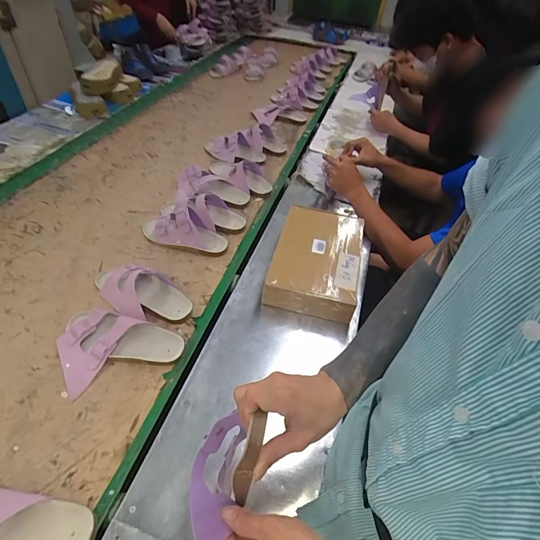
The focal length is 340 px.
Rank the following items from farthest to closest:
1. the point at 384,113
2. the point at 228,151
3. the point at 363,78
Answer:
the point at 363,78 > the point at 384,113 > the point at 228,151

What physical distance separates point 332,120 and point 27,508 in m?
1.591

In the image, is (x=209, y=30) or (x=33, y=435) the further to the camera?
(x=209, y=30)

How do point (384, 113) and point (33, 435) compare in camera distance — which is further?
point (384, 113)

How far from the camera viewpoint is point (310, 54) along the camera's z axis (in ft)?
6.860

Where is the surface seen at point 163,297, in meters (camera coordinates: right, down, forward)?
(-0.237, 0.060, 0.767)

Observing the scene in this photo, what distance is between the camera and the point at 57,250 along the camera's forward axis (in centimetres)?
85.8

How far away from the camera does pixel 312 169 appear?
3.941 ft

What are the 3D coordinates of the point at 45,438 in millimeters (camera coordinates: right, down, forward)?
(-369, 277, 566)

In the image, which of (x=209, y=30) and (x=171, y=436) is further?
(x=209, y=30)

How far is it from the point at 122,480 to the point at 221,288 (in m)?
0.420

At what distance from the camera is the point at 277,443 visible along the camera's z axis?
384mm

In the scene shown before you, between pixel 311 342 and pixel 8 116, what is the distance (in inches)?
62.15

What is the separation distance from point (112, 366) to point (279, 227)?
559 mm

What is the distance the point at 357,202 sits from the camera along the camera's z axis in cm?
96.3

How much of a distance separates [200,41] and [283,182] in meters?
1.603

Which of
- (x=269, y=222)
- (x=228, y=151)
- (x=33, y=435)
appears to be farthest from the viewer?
(x=228, y=151)

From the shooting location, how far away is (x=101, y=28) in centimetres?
211.4

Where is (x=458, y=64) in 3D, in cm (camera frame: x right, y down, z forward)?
(71.4, -77.6, 130.3)

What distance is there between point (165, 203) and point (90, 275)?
334 mm

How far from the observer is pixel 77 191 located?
1061 mm

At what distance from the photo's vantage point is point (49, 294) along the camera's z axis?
77.1 cm

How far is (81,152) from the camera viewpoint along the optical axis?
1.248 m
